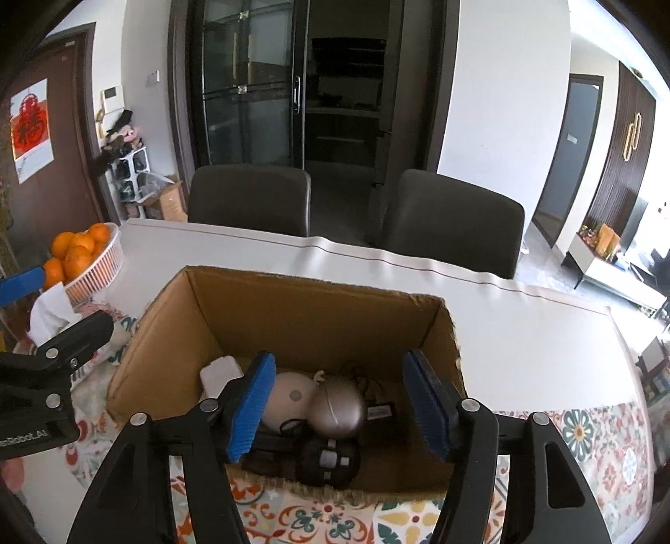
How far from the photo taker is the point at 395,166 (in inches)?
52.04

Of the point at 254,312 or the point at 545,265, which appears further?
the point at 545,265

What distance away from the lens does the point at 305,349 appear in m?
0.259

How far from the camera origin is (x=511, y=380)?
295 mm

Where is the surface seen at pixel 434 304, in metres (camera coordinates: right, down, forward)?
(0.075, 0.013, 0.193)

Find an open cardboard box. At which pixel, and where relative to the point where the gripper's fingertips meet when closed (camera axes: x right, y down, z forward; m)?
[302,306], offset (-0.031, -0.022, 0.083)

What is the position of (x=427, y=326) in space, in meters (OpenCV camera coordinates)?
(0.076, 0.033, 0.210)

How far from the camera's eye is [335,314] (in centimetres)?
21.4

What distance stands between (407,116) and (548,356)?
4.243 ft

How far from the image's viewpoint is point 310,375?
0.289 metres

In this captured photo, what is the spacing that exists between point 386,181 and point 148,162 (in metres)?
1.668

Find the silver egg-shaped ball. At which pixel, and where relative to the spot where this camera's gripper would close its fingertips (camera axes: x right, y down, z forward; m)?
[337, 408], offset (-0.002, 0.063, 0.068)

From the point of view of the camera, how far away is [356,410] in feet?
0.658

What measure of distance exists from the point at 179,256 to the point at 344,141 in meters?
2.844

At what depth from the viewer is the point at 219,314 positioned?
0.239 metres

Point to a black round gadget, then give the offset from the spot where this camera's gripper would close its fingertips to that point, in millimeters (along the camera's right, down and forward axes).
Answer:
(329, 458), offset (-9, 100, 46)

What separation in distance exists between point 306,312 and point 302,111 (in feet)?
4.246

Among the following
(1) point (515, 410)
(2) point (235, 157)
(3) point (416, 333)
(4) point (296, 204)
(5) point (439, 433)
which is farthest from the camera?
(2) point (235, 157)

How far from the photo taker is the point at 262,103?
43.24 inches

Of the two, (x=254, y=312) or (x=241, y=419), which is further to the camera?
(x=254, y=312)
